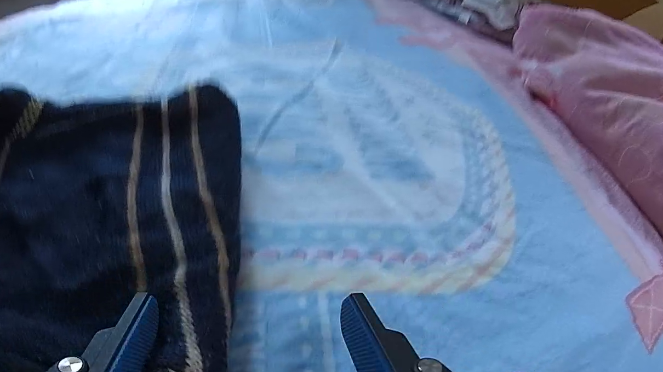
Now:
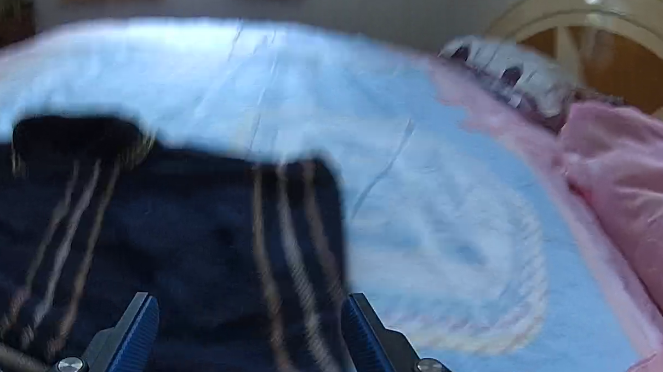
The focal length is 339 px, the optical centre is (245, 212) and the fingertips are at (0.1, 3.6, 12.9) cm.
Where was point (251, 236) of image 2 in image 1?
[126, 183]
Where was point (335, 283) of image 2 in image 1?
[215, 223]
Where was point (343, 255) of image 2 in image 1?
[242, 189]
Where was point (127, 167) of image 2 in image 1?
[20, 137]
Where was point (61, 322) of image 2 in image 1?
out of view
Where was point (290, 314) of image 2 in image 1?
[156, 264]
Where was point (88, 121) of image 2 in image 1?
out of view
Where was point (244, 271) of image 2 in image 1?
[112, 222]
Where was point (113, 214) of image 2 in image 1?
[2, 189]
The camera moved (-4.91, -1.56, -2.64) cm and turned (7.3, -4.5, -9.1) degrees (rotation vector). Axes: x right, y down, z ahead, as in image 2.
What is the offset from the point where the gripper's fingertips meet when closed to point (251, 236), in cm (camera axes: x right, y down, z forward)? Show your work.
Match in image 1: (126, 183)
Lens distortion: small
Corrected for the turn = (126, 183) rotated by (-7.3, 4.5, 9.1) degrees = (158, 210)
Disparity in x = 158 - 251 = -93 px
Pixels from centre = 158 - 245 = -87 px
Depth = (focal length · move right - pixels from centre · move ahead) / disparity = (339 · (-4.91) - (-87) · (-2.64)) / (-93) = (-1664.49 - 229.68) / (-93) = -1894.17 / (-93) = 20.4 cm
Right of the camera = (x - centre x) · depth / focal length = (251 - 245) · 20.4 / 339 = 0.4 cm
Down from the camera = (y - centre y) · depth / focal length = (236 - 212) · 20.4 / 339 = 1.4 cm
Offset = (right, down, depth) - fingertips = (0.4, 1.4, 20.4) - (0.1, 3.6, 12.9) = (0.3, -2.2, 7.5) cm
Would closing now pinch that exact spot? no
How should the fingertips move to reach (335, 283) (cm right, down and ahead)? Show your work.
Match in image 1: (215, 223)
Lens distortion: small
Corrected for the turn = (215, 223) rotated by (-7.3, 4.5, 9.1) degrees = (237, 264)
Disparity in x = 237 - 335 = -98 px
Pixels from centre = 237 - 245 = -8 px
Depth = (focal length · move right - pixels from centre · move ahead) / disparity = (339 · (-4.91) - (-8) · (-2.64)) / (-98) = (-1664.49 - 21.12) / (-98) = -1685.61 / (-98) = 17.2 cm
Right of the camera ≈ 4.7 cm
Down from the camera ≈ 3.8 cm
Offset = (right, down, depth) - fingertips = (4.7, 3.8, 17.2) - (0.1, 3.6, 12.9) = (4.6, 0.2, 4.3) cm
Would closing now pinch that exact spot? no
